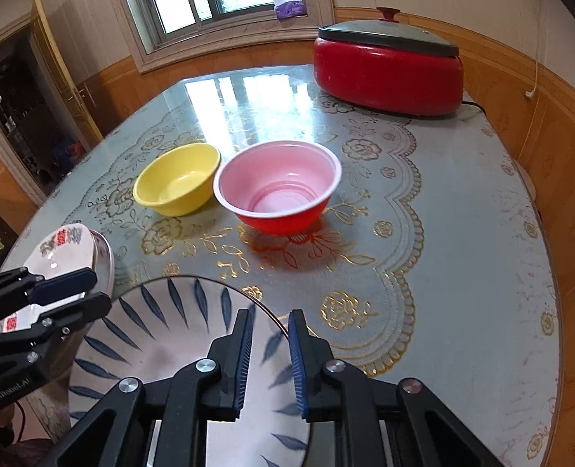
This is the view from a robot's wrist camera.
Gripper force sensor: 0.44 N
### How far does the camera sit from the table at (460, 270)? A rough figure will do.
In camera coordinates, the table at (460, 270) has a depth of 206 mm.

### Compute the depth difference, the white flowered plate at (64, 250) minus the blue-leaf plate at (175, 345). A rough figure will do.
The extra depth of the white flowered plate at (64, 250) over the blue-leaf plate at (175, 345) is 58 mm.

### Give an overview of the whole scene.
A black gripper reaches over a table in a wood-panelled room with a window. On the table are a yellow bowl, a pink bowl with red beneath it, a red pot with a lid, and a large white dish with blue leaf-like marks. More white and red dishware sits at the left edge.

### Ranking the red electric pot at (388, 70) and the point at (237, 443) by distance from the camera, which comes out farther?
In this photo, of the red electric pot at (388, 70) and the point at (237, 443), the more distant one is the red electric pot at (388, 70).

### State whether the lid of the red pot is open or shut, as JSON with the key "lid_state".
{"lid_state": "shut"}

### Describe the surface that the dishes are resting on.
The dishes are on a table with a shiny grey-blue covering decorated with gold floral patterns.

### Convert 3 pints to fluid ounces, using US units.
Three US pints equal 48 US fluid ounces.

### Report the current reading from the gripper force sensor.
The gripper force sensor reads 0.44 N.

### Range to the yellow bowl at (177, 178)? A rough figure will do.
By my estimate, the yellow bowl at (177, 178) is 335 mm from the camera.

